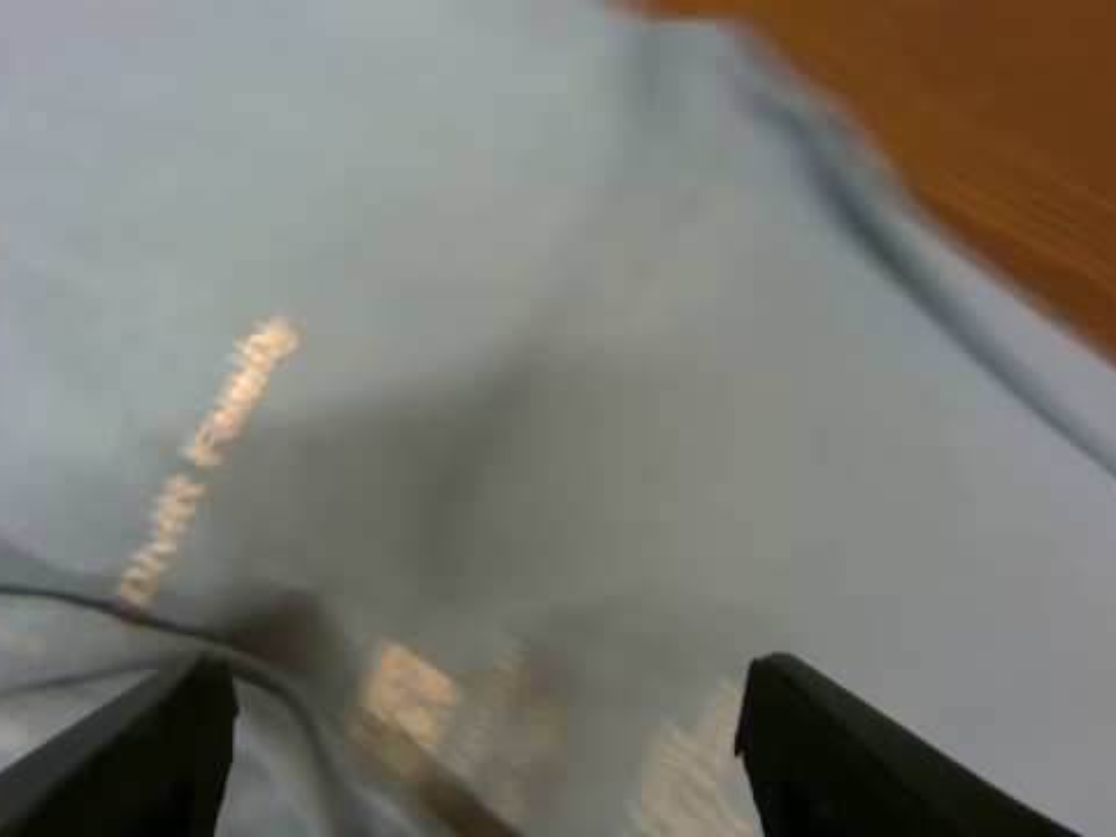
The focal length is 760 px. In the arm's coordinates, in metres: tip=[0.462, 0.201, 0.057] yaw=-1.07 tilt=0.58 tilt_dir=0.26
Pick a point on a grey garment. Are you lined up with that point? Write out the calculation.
Grey garment: at (640, 445)
Going straight down, the gripper lands at: (438, 623)
Gap right in the picture ≈ 0.044 m
Gap up in the picture ≈ 0.039 m
Picture right, in the arm's axes = (cos(yaw), sin(yaw)) = (cos(-1.07), sin(-1.07)) = (0.480, -0.877)
Picture up, in the arm's axes = (-sin(yaw), cos(yaw)) = (0.877, 0.480)
Move = gap right × picture right + gap up × picture up = 0.044 × (0.480, -0.877) + 0.039 × (0.877, 0.480) = (0.055, -0.020) m
Goal = tip + move = (0.462, 0.201) + (0.055, -0.020) = (0.517, 0.181) m
Length of the move = √(0.055² + (-0.020)²) = 0.059 m
Lined up (within 0.02 m)? 0.059 ≥ 0.02, so no
